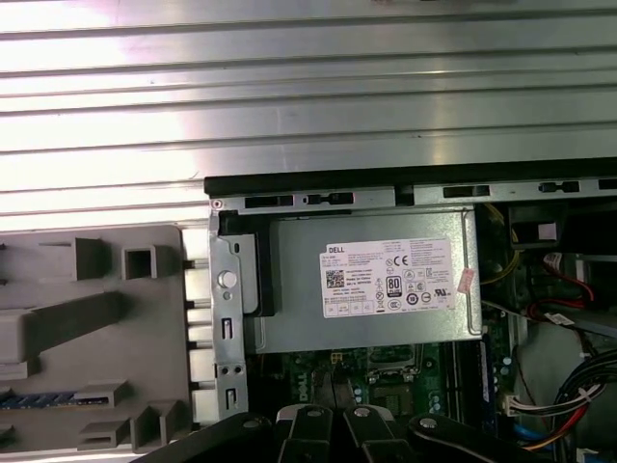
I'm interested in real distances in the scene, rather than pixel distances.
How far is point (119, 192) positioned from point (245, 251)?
23.6 centimetres

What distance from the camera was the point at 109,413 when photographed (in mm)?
364

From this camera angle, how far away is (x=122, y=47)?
38.4cm

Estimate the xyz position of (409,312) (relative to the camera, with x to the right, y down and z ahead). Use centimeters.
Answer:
(6.0, 4.4, 22.2)

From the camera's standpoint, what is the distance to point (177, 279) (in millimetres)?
372

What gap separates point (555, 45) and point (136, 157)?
0.444 meters

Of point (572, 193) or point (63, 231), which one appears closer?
point (572, 193)

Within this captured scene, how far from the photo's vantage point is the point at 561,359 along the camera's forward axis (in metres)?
0.374

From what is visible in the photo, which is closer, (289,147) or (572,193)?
(572,193)

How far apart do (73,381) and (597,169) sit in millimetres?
456

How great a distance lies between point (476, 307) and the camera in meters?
0.223

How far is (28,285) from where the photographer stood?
369 millimetres

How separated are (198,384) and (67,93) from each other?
1.053 ft

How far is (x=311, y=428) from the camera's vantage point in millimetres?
98

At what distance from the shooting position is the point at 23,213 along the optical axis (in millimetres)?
379

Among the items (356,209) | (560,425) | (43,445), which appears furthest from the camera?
(43,445)

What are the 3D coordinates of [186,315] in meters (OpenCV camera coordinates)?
(-0.119, 0.078, 0.375)

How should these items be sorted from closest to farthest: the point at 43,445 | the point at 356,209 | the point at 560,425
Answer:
the point at 356,209
the point at 560,425
the point at 43,445

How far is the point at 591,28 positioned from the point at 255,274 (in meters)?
0.437

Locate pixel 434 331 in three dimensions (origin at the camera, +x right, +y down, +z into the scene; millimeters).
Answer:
(74, 55, 222)

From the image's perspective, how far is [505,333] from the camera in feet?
1.192

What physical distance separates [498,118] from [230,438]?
1.325 ft

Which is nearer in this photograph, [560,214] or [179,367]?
[560,214]
